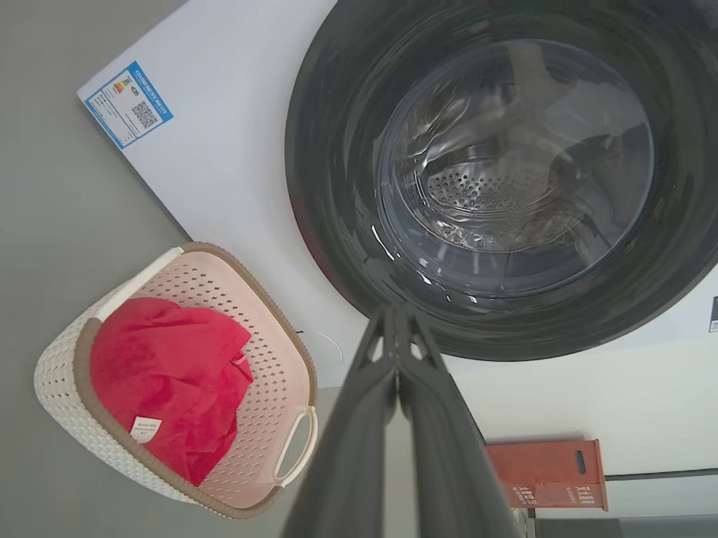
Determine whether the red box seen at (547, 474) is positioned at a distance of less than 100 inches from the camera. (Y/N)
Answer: Y.
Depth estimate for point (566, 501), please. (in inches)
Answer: Approx. 58.2 inches.
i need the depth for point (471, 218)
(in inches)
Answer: Approx. 18.3 inches.
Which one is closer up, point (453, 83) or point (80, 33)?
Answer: Point (453, 83).
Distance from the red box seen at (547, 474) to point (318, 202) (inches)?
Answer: Approx. 63.3 inches.
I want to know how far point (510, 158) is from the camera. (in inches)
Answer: Approx. 16.0 inches.
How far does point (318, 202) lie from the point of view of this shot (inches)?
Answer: Approx. 17.3 inches.
